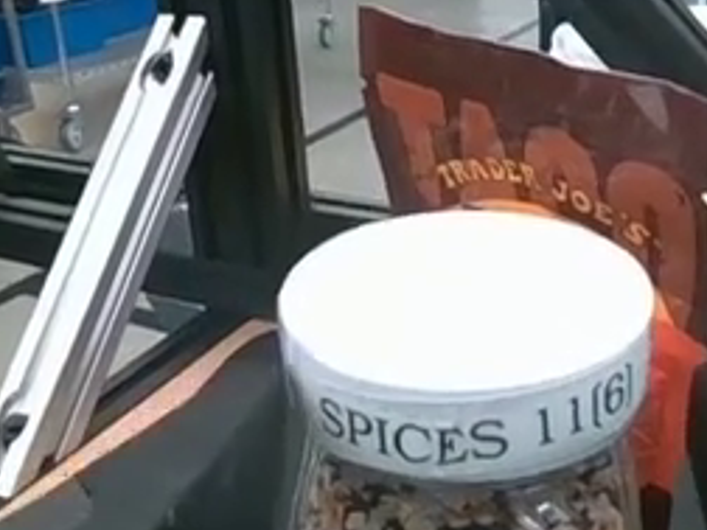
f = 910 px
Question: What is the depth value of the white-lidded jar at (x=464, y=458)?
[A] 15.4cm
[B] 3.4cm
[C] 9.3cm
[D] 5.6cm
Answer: [C] 9.3cm

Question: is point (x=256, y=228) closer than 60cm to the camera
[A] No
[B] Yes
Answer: [B] Yes

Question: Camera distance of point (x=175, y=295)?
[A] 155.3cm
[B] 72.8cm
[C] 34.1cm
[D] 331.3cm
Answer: [C] 34.1cm

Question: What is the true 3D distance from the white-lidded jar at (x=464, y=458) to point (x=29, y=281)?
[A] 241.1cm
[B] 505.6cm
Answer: [A] 241.1cm

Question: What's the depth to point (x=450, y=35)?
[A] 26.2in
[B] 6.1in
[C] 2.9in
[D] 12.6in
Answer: [B] 6.1in

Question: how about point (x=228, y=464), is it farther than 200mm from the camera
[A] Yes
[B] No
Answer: [B] No

